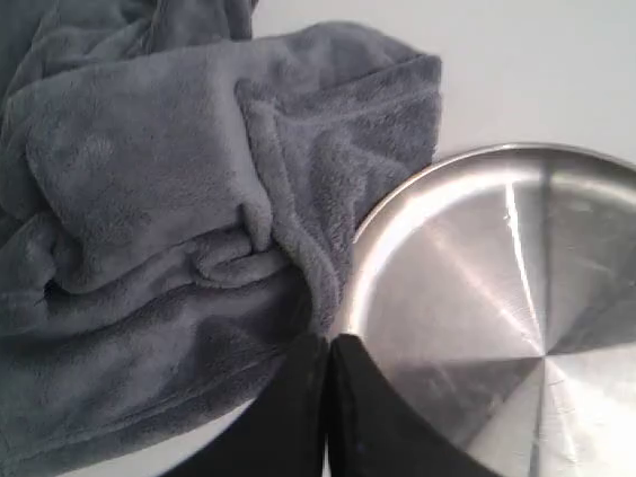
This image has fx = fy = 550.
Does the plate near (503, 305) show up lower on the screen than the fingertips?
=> No
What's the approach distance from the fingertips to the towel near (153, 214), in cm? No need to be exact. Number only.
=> 16
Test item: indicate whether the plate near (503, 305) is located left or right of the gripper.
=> right
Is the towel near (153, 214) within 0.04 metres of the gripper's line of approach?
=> No
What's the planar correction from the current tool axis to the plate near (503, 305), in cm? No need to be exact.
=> right by 11, down by 7
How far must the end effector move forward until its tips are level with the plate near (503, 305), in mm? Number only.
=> 199
